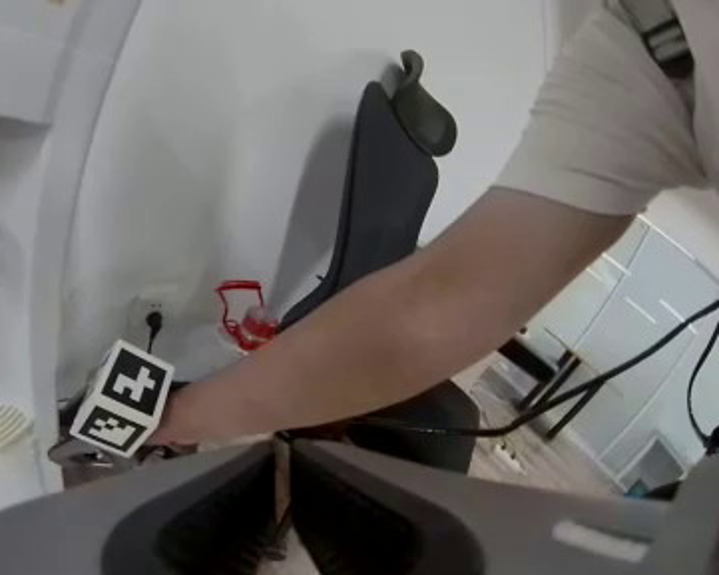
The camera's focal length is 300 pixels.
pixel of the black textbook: not in frame
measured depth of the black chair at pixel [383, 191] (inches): 28
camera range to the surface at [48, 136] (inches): 4
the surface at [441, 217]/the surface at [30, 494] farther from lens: surface at [441, 217]
